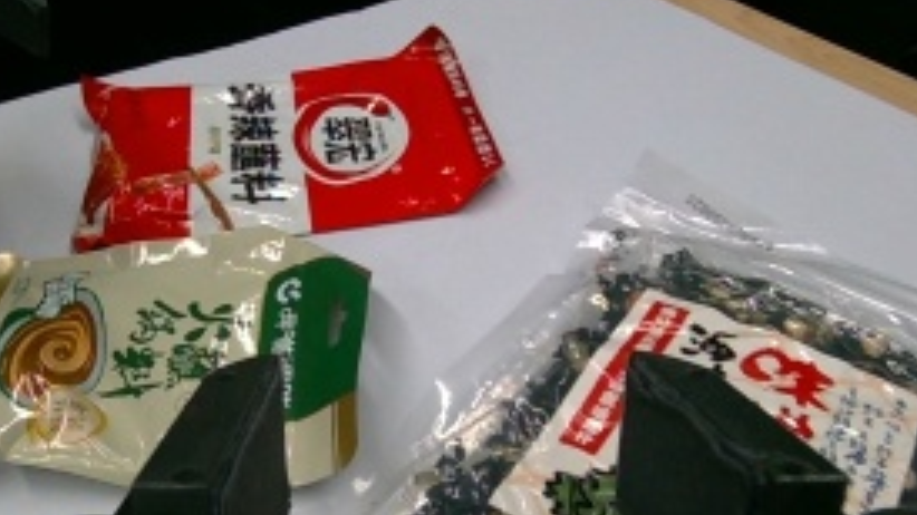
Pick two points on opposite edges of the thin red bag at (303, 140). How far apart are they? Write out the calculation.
Real size: about 20.5 cm
Endpoints: (91, 172), (481, 114)
Apparent size = sqrt((481 - 91)^2 + (172 - 114)^2) = 394 px
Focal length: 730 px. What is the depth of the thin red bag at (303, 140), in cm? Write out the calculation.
Distance from the camera = focal length * real size / apparent size = 730 * 20.5 / 394 = 38.0 cm
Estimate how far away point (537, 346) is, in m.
0.270
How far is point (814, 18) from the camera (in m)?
1.391
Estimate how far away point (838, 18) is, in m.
1.369
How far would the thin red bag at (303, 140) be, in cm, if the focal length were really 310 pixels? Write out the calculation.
Distance from the camera = focal length * real size / apparent size = 310 * 20.5 / 394 = 16.1 cm
